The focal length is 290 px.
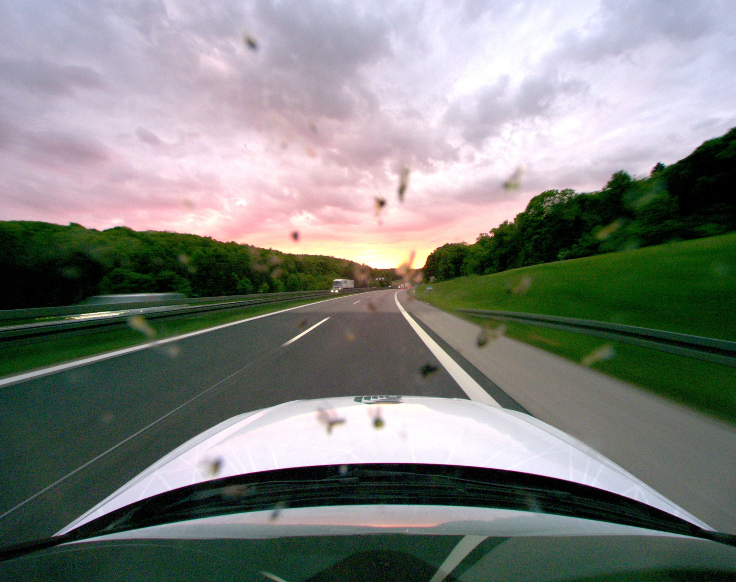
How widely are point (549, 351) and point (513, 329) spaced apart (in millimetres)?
2340

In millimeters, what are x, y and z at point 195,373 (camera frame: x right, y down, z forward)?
(-3224, 1517, 5625)

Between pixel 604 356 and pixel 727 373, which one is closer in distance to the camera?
pixel 727 373

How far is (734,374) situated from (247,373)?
7.14 m

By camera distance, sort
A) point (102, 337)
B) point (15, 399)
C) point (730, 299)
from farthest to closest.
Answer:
point (102, 337)
point (730, 299)
point (15, 399)

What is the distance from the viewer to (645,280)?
8.53m

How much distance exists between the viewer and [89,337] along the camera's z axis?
7456 mm

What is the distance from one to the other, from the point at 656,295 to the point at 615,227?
84937 millimetres

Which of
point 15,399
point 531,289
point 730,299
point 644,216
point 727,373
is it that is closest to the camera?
point 727,373

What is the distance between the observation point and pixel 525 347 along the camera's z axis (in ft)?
23.0

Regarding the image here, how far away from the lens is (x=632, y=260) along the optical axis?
35.0ft

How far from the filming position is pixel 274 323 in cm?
1311

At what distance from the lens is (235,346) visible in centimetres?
807

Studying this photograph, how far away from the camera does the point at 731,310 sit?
19.3ft

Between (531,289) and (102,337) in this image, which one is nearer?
(102,337)

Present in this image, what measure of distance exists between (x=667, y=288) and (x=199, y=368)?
11479mm

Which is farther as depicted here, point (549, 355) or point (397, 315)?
point (397, 315)

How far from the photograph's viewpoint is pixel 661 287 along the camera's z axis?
788cm

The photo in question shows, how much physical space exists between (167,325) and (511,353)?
11.4 m

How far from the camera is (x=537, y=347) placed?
22.5 feet

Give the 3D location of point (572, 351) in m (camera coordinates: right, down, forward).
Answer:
(4.23, 1.23, 6.02)

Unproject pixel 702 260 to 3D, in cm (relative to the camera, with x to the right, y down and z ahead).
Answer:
(932, -85, 798)

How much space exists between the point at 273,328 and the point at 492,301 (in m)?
11.8
